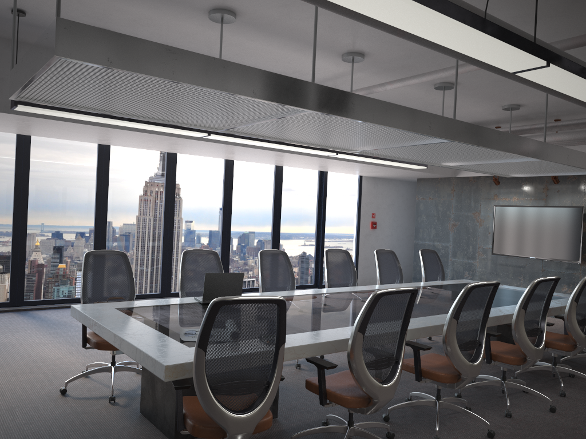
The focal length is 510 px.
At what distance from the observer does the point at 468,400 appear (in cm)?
451

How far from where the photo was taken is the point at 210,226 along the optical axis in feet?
30.5

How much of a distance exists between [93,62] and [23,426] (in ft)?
8.55

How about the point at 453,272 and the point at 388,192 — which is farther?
the point at 388,192

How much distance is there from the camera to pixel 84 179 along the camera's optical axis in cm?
793

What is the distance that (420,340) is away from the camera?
6683 mm

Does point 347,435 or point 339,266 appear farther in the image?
point 339,266

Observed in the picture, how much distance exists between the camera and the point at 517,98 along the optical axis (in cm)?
704

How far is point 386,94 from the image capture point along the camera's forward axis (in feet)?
23.6

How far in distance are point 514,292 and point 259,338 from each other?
4.62 meters

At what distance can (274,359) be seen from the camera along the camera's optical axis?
2.70 metres

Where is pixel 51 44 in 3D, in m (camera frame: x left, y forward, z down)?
(1.21, 2.54, -0.88)

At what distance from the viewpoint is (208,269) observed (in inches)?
210

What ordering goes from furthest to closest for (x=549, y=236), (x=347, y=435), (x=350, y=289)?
(x=549, y=236) → (x=350, y=289) → (x=347, y=435)

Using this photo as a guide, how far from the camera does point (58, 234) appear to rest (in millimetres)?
7735

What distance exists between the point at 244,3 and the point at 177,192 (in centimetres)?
505

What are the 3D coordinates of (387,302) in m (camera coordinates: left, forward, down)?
(-0.59, 3.16, 0.51)

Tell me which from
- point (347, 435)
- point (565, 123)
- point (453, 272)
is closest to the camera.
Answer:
point (347, 435)

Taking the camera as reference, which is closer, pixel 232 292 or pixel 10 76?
pixel 10 76

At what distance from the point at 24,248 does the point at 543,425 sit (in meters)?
6.95

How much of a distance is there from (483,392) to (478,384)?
27 cm

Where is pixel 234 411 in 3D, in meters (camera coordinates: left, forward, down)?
(0.30, 2.60, 0.98)

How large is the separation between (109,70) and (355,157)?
4910 millimetres
